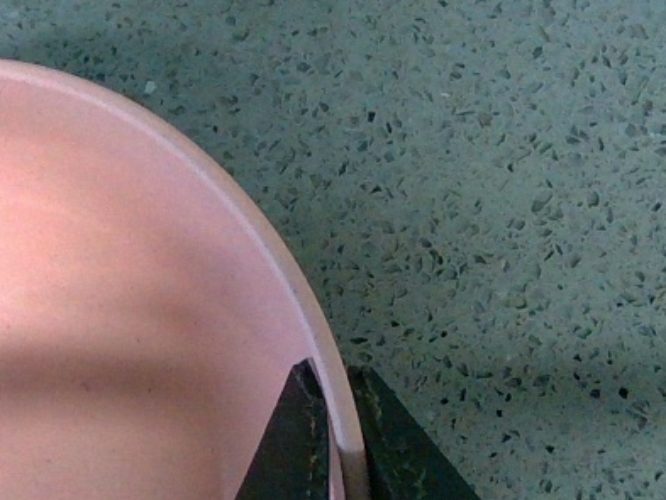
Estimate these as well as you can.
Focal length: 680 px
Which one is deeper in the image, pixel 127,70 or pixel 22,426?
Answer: pixel 127,70
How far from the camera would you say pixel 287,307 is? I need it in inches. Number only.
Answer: 3.5
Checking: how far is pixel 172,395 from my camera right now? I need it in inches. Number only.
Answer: 5.2
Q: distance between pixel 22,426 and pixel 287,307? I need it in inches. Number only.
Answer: 3.1
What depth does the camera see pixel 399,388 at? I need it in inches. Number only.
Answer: 5.6
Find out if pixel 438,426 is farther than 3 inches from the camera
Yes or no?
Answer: Yes.
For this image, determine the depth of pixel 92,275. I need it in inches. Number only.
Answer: 5.1
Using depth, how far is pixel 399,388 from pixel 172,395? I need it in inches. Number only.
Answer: 1.8
